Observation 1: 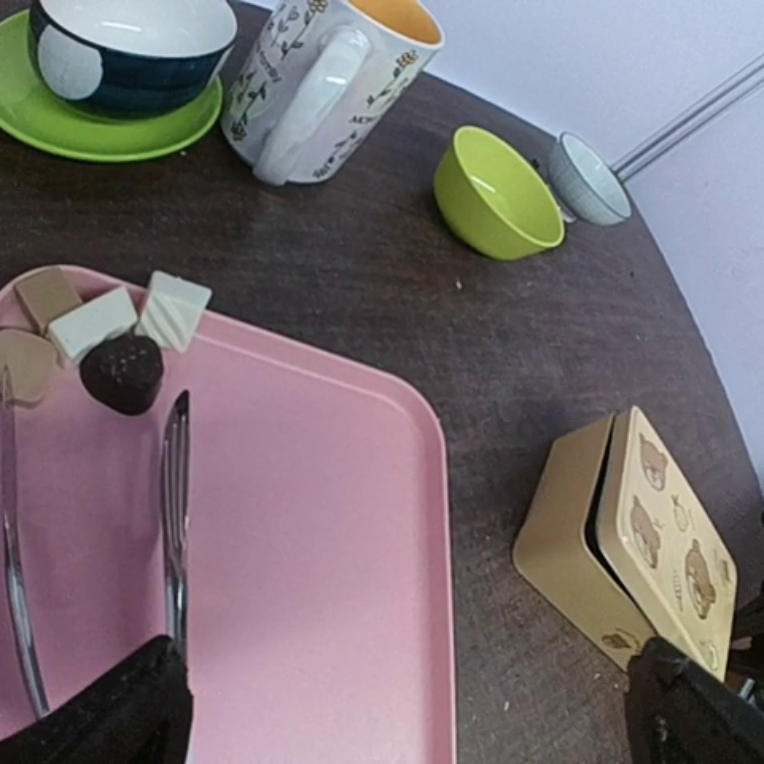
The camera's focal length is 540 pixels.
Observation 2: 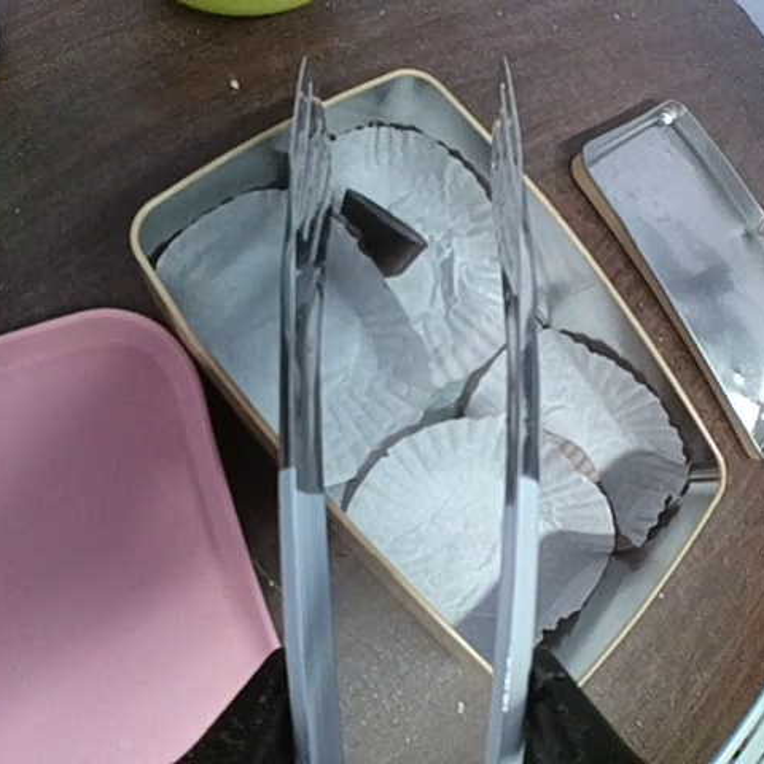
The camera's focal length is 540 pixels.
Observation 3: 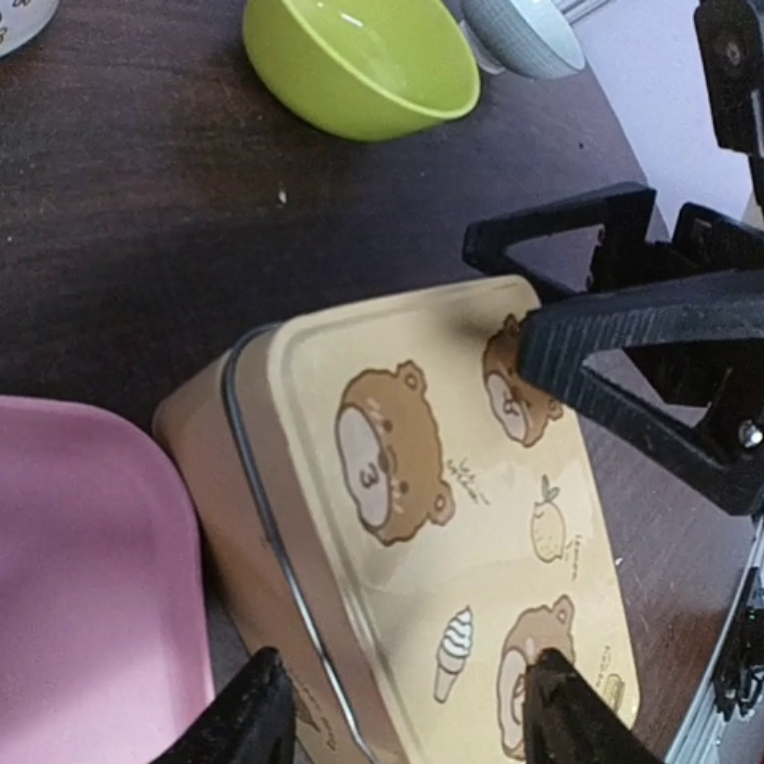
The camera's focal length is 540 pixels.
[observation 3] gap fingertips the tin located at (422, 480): 4.4 centimetres
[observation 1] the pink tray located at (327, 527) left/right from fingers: 3.6 centimetres to the left
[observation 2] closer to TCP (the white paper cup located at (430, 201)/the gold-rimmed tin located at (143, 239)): the gold-rimmed tin
